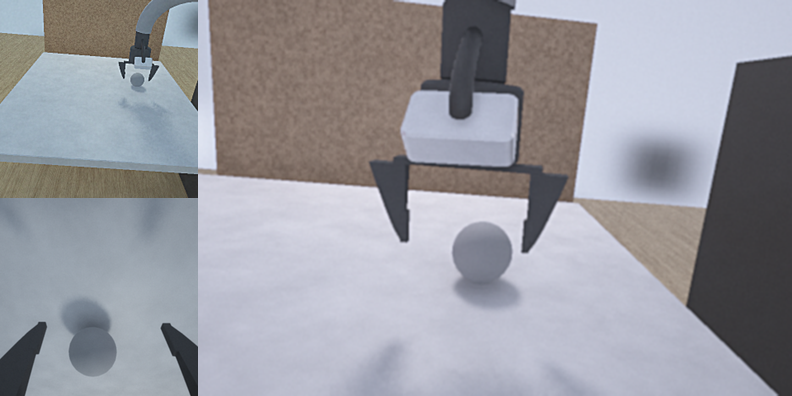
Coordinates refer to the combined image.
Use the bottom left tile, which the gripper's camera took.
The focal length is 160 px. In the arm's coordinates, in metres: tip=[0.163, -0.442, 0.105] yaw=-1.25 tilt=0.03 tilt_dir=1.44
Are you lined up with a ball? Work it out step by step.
Ball: pixel (92, 352)
Going straight down, the gripper lands at: (102, 285)
Error right in the image ≈ -0.009 m
Error up in the image ≈ -0.060 m
Image right, in the arm's axes = (cos(yaw), sin(yaw)) = (cos(-1.25), sin(-1.25)) = (0.315, -0.949)
Image up, in the arm's axes = (-sin(yaw), cos(yaw)) = (0.949, 0.315)
Move = error right · image right + error up · image up = -0.009 · (0.315, -0.949) + (-0.060) · (0.949, 0.315) = (-0.060, -0.010) m
Target = tip + move = (0.163, -0.442) + (-0.060, -0.010) = (0.103, -0.452) m
Distance to move = √((-0.060)² + (-0.010)²) = 0.061 m
Lined up (within 0.02 m)? 0.061 ≥ 0.02, so no
